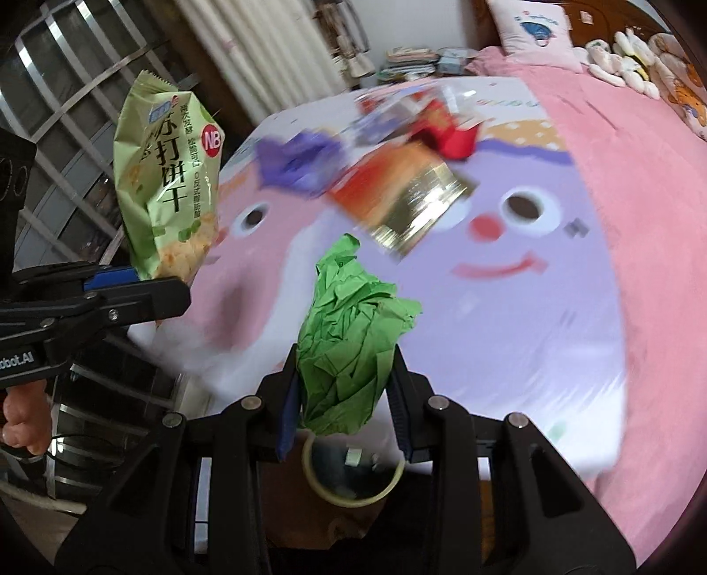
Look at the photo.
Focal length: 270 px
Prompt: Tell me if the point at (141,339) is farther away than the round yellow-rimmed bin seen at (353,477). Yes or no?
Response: no

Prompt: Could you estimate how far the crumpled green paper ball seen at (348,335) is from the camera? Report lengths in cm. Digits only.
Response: 12.0

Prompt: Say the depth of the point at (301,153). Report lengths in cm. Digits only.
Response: 35.5

